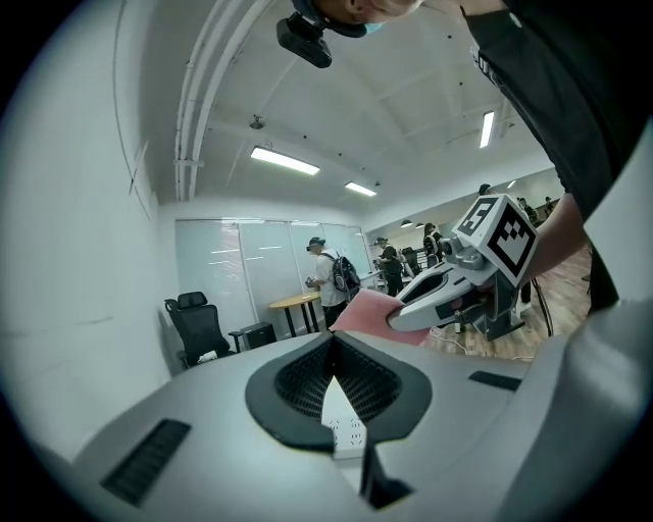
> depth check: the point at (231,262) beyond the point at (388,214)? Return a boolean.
False
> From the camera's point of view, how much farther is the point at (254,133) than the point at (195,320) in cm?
By about 67 cm.
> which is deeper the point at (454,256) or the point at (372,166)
That's the point at (372,166).
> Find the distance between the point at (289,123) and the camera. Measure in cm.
Close to 226 cm.
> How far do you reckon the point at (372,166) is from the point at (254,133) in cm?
They're about 332 cm apart.
